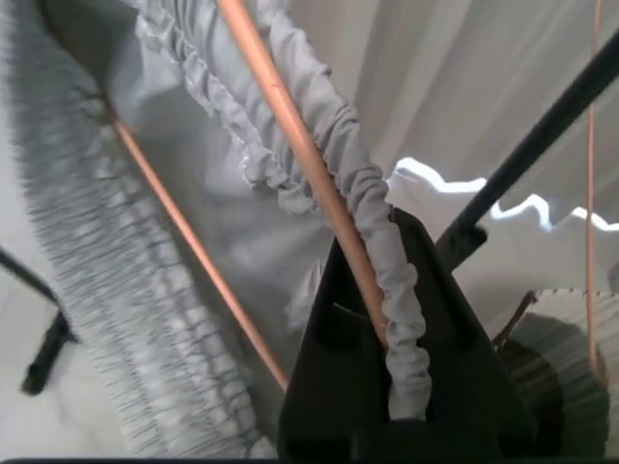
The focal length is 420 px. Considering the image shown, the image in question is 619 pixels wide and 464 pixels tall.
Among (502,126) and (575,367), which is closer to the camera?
(575,367)

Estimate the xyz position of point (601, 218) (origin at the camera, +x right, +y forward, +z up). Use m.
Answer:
(1.010, 1.355, 0.047)

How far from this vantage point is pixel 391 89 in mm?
1097

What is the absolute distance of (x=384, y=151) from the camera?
130.4 cm

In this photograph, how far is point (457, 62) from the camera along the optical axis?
979mm

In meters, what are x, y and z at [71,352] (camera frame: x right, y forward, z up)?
(-0.576, 1.056, -0.294)

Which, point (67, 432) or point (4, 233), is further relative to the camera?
point (4, 233)

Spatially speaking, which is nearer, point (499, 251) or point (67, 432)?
point (67, 432)

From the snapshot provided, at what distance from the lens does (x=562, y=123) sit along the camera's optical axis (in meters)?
0.31

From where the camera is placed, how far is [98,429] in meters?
0.99

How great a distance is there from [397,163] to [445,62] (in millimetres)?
397

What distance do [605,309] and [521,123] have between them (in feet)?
1.77

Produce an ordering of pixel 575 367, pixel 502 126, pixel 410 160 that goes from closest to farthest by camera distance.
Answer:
1. pixel 575 367
2. pixel 502 126
3. pixel 410 160

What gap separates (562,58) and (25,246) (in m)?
1.43

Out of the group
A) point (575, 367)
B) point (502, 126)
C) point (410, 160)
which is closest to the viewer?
point (575, 367)

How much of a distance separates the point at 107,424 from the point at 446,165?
1160 mm

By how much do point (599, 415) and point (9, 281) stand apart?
4.692 feet

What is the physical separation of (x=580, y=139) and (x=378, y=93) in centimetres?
56.6

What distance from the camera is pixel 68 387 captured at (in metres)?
1.02

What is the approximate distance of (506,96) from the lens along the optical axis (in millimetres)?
1030

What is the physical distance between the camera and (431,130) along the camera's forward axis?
119.3cm

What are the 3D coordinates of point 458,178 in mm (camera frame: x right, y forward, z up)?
(496, 1349, 178)

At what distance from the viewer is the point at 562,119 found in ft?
1.00
